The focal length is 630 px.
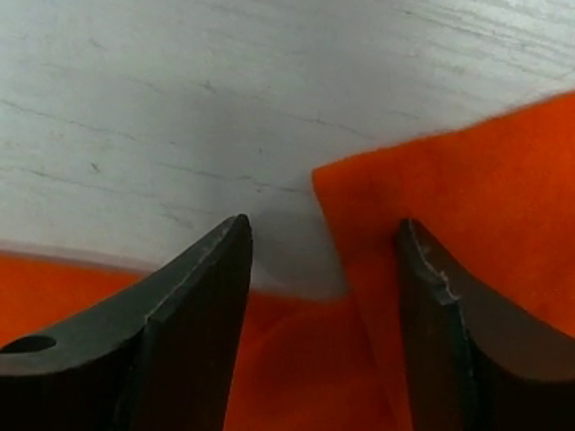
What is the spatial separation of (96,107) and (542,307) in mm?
116

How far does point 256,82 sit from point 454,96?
0.04 metres

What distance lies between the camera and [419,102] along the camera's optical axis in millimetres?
138

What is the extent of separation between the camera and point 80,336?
83mm

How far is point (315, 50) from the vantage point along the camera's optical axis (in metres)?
0.14

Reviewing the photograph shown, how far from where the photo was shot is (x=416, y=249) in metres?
0.12

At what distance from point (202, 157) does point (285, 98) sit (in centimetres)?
2.4

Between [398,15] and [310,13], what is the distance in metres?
0.02

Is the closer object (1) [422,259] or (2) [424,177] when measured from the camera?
(1) [422,259]

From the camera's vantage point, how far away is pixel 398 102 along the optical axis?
0.454ft

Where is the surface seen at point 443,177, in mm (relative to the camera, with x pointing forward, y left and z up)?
(143, -36, 9)

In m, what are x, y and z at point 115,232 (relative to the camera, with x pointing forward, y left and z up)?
(0.156, 0.041, -0.004)

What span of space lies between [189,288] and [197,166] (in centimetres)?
5.2

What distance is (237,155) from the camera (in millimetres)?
146

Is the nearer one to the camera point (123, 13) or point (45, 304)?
point (123, 13)

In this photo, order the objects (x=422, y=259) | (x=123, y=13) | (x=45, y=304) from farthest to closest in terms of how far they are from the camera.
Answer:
(x=45, y=304) → (x=123, y=13) → (x=422, y=259)

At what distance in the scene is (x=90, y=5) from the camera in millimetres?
137

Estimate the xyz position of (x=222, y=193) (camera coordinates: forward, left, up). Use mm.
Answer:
(150, 15, 5)

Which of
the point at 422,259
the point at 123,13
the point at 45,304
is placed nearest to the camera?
the point at 422,259

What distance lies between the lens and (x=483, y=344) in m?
0.08

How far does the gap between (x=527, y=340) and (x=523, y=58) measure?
0.253 feet

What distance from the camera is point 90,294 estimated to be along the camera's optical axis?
160 millimetres
